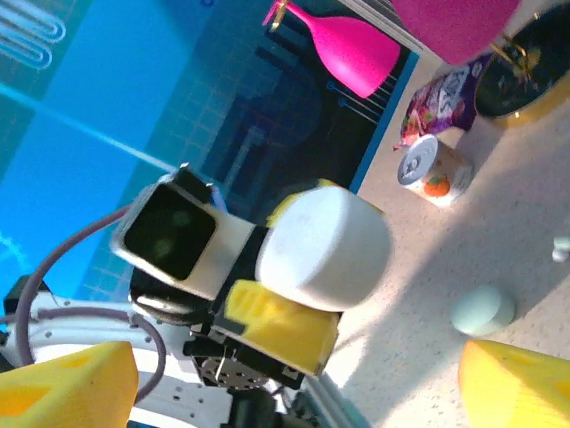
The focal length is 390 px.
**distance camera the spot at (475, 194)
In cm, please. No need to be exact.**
47 cm

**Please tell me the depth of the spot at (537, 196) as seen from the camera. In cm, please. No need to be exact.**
39 cm

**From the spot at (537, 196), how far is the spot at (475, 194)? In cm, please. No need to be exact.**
9 cm

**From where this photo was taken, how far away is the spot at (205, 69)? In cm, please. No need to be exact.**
77 cm

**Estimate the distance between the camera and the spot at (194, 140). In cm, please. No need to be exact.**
77 cm

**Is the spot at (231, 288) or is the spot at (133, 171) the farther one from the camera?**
The spot at (133, 171)

